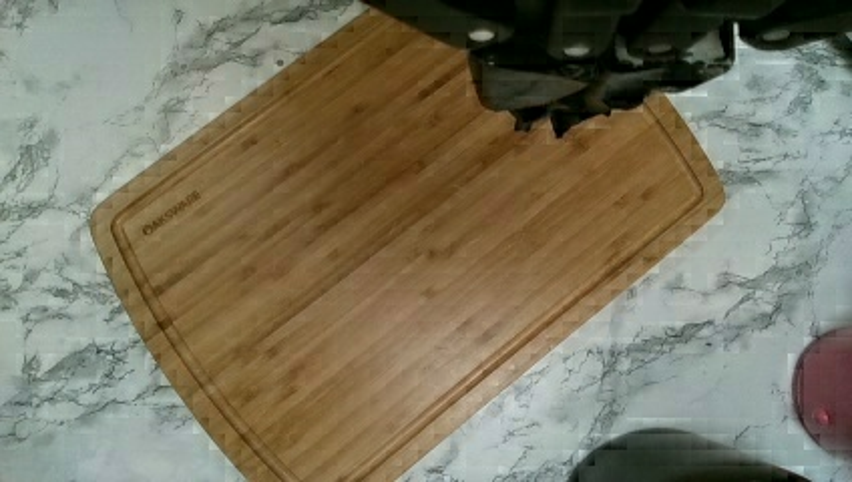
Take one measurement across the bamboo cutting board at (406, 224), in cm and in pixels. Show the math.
True span: about 29.7 cm
Edge pixels: (287, 66), (519, 374)
Span in pixels = sqrt((519 - 287)^2 + (374 - 66)^2) = 386 px
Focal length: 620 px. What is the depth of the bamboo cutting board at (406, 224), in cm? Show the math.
Distance from the camera = focal length * true span / span in pixels = 620 * 29.7 / 386 = 47.7 cm
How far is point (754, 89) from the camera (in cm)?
50.4
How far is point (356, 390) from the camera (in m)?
0.45
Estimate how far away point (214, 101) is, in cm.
50.1
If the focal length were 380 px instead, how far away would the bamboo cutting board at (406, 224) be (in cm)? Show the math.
Distance from the camera = focal length * true span / span in pixels = 380 * 29.7 / 386 = 29.2 cm
